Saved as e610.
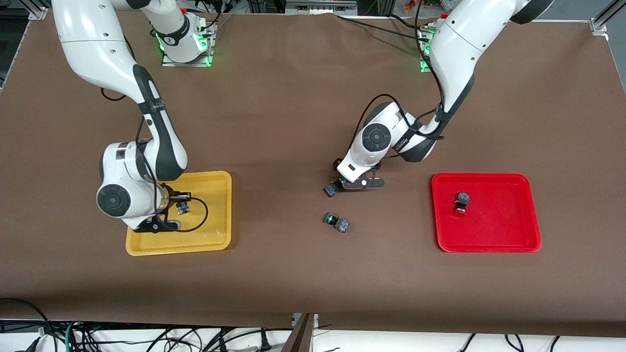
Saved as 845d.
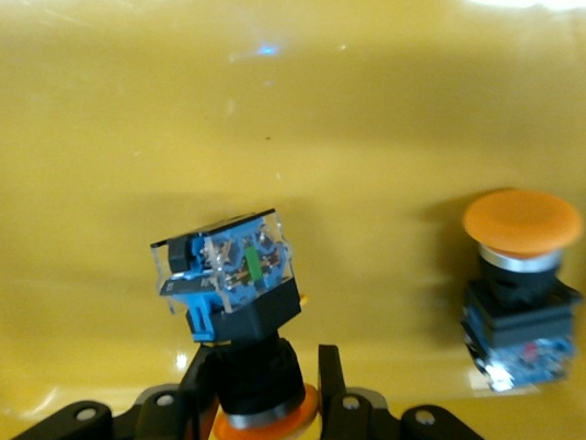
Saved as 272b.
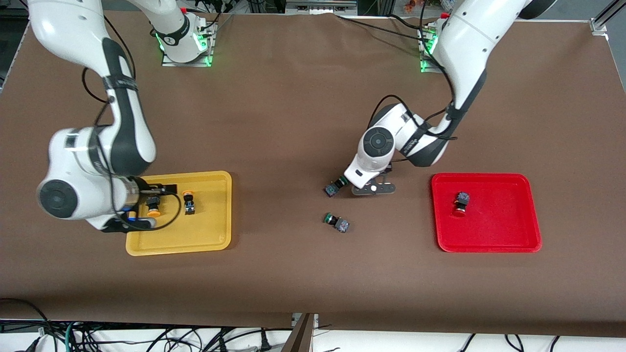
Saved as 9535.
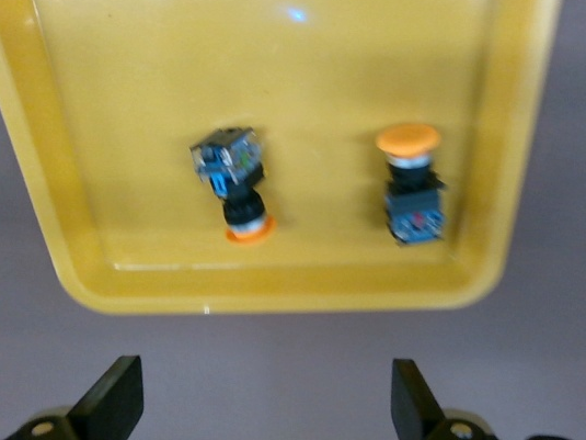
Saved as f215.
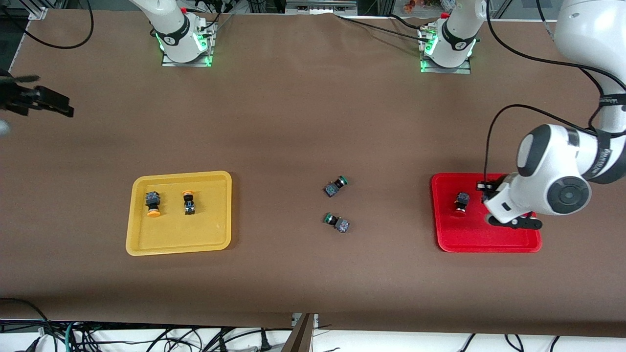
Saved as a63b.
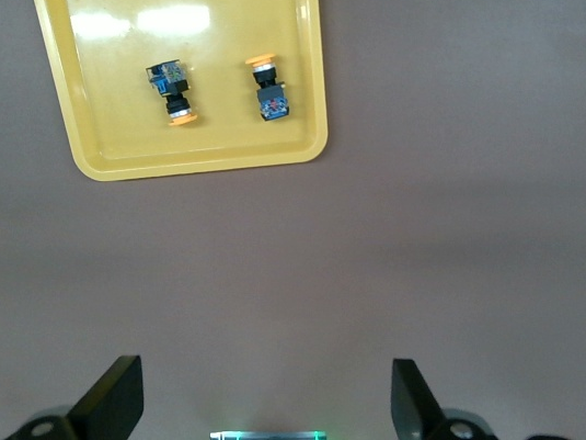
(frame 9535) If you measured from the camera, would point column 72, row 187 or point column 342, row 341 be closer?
Point column 72, row 187.

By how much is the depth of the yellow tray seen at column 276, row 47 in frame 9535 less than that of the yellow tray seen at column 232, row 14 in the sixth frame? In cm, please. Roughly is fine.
25 cm.

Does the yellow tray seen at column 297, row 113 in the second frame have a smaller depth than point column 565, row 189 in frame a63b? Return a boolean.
True

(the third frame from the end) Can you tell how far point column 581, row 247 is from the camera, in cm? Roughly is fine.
33 cm.

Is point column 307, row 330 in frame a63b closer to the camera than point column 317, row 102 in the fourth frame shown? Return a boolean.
False

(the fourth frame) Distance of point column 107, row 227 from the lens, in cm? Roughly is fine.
34 cm.

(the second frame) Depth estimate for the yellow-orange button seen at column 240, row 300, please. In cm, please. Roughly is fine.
14 cm.

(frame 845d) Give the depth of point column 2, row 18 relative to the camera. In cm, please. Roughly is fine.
14 cm.

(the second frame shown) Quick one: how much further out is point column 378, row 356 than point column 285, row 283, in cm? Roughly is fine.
6 cm.

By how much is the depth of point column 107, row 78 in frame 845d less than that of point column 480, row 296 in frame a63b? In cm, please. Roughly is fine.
49 cm.

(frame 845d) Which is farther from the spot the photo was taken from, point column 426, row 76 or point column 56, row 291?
Point column 56, row 291.

